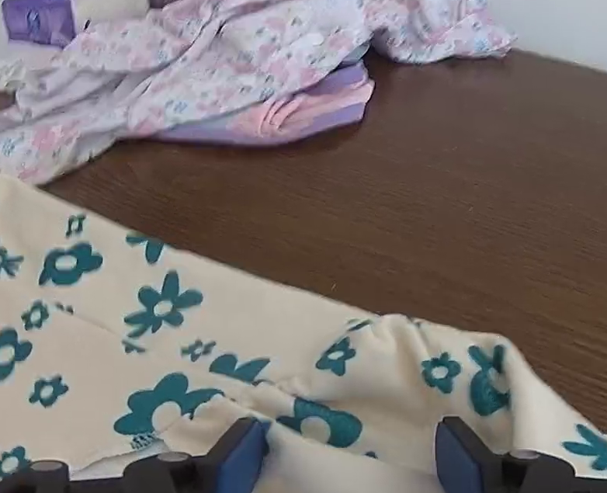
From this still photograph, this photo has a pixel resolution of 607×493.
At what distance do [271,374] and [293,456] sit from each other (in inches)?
1.67

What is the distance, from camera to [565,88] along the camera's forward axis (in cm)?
42.0

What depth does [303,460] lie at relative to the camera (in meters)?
0.143

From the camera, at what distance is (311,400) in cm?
16.7

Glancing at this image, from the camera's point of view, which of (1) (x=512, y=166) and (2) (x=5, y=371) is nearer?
(2) (x=5, y=371)

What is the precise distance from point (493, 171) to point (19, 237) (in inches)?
9.91

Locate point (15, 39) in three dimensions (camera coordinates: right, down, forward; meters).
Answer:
(-0.309, -0.225, 0.539)

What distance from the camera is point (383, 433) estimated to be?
0.159 metres

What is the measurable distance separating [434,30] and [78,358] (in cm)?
38.8

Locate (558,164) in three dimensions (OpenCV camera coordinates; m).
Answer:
(0.148, -0.050, 0.315)

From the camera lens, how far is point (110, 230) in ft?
0.836

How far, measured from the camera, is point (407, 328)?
0.577ft

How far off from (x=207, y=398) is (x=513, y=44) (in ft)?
1.542

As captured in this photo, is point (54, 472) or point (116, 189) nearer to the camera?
point (54, 472)

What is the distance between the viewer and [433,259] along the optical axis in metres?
0.247

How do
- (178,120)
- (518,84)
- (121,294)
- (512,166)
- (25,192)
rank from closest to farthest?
(121,294) < (25,192) < (512,166) < (178,120) < (518,84)

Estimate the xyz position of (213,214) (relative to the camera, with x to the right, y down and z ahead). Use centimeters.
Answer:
(-4.4, -1.6, 28.3)

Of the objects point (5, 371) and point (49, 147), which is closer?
point (5, 371)

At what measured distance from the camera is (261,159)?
0.327 meters

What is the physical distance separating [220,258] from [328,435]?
11.5 centimetres

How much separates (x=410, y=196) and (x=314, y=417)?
0.157 meters

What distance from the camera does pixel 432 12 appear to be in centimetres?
45.3

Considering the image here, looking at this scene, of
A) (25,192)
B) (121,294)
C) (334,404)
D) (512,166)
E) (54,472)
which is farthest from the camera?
(512,166)
